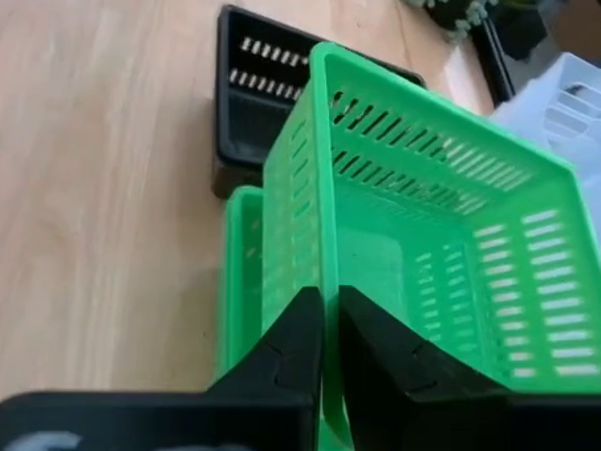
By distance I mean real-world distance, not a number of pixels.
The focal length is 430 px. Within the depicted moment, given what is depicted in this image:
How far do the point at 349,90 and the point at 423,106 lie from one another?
3.1 centimetres

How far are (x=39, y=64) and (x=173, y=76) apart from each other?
0.259ft

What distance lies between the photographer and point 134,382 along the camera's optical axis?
0.635 feet

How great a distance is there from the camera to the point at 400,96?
156 mm

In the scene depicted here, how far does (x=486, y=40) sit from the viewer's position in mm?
504

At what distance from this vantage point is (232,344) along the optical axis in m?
0.160

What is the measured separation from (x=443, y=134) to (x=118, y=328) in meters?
0.170

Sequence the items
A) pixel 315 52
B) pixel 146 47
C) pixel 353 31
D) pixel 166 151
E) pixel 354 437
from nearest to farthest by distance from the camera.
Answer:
1. pixel 354 437
2. pixel 315 52
3. pixel 166 151
4. pixel 146 47
5. pixel 353 31

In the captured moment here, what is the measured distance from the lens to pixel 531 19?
253.8cm

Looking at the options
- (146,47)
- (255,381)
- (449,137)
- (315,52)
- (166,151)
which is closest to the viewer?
(255,381)

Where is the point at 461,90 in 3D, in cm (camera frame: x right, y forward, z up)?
(16.7, 45.6, 14.1)

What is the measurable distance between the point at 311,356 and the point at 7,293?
0.578 ft

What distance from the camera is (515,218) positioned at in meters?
0.215

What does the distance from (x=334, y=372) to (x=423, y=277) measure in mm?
133

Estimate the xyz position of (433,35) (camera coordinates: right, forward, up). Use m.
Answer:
(0.147, 0.482, 0.211)

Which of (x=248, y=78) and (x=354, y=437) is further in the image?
(x=248, y=78)

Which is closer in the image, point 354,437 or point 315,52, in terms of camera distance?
point 354,437

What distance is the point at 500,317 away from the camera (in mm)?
210

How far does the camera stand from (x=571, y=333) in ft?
0.610

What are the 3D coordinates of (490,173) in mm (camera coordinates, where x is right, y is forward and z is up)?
(87, 202, 24)

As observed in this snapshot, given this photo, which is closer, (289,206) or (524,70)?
(289,206)

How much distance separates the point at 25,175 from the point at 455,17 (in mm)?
451

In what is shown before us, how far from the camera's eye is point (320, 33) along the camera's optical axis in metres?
0.385
